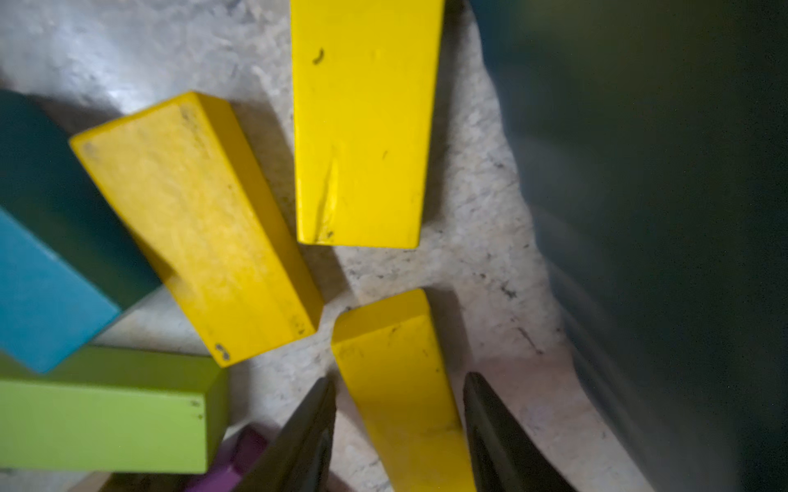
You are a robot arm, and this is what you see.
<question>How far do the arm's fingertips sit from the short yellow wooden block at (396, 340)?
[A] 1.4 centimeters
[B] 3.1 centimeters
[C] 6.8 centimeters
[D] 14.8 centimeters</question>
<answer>B</answer>
